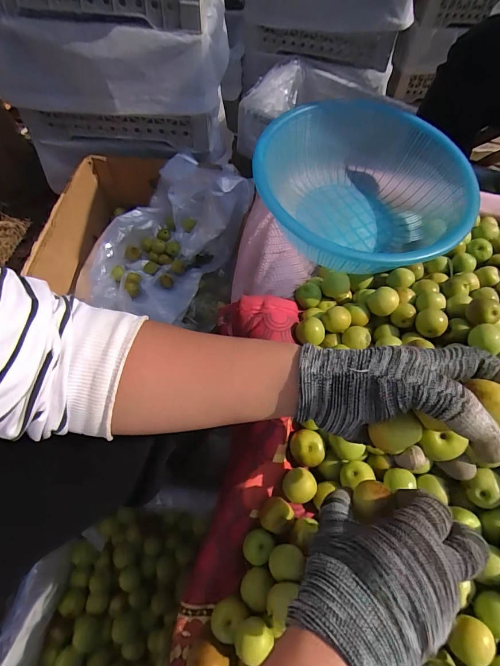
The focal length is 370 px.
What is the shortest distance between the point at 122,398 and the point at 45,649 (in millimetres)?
484

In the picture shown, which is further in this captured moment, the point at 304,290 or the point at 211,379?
the point at 304,290

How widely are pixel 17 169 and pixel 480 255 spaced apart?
124.5 cm

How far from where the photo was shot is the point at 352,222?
0.537 meters

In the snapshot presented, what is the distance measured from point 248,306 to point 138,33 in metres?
0.625

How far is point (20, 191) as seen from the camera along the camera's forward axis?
1.099m

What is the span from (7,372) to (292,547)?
273 millimetres

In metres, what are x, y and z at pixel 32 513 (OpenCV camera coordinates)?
(-0.210, 0.175, 0.357)

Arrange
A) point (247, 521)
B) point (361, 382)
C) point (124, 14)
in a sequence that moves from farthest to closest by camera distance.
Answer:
point (124, 14) → point (247, 521) → point (361, 382)

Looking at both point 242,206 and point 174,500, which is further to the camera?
point 242,206

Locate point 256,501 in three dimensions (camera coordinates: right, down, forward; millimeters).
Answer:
(6, 167, 365)

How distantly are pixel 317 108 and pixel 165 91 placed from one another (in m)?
0.431

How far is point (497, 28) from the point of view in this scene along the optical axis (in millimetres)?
722

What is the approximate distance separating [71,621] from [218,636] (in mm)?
332

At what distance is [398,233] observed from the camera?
53.8 centimetres

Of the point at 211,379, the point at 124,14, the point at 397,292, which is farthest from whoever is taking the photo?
the point at 124,14

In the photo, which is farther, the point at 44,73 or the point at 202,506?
the point at 44,73

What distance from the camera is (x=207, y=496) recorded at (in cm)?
52.1

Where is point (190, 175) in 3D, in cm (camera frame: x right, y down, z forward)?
(-14.3, -38.0, 89.0)

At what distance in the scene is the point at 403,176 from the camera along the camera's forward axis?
545mm

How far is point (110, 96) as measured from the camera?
0.785 meters

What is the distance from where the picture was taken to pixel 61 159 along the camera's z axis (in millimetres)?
941

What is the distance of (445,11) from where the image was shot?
39.04 inches
